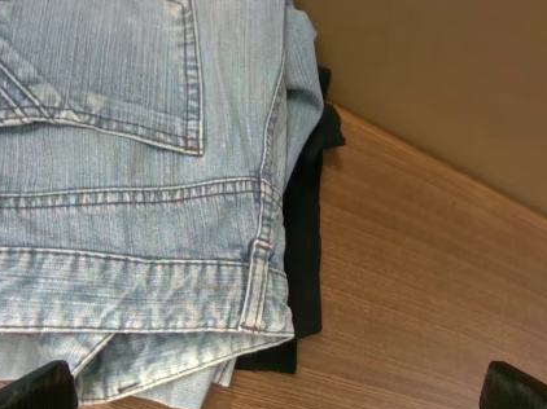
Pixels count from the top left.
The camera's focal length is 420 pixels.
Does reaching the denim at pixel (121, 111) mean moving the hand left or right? left
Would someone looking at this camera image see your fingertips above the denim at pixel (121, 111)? no
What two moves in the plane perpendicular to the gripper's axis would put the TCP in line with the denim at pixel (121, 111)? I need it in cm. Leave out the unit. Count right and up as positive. (-8.9, 3.1)
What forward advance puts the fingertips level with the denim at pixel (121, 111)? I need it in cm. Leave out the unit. 16.8
